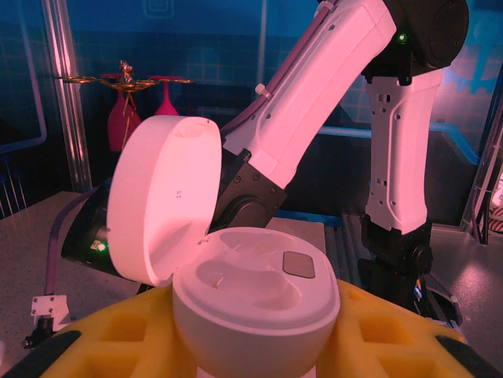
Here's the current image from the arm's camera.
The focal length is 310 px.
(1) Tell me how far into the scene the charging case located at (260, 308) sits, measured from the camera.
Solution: 2.9 inches
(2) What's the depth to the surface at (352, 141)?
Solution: 28.0 inches
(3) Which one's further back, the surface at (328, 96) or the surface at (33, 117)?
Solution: the surface at (33, 117)
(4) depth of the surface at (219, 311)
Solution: 2.7 inches
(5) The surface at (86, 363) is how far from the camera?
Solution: 2.4 inches
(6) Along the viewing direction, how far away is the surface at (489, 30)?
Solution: 23.5 inches
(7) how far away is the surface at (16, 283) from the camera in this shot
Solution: 18.7 inches
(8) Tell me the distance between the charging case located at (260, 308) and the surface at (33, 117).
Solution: 33.7 inches
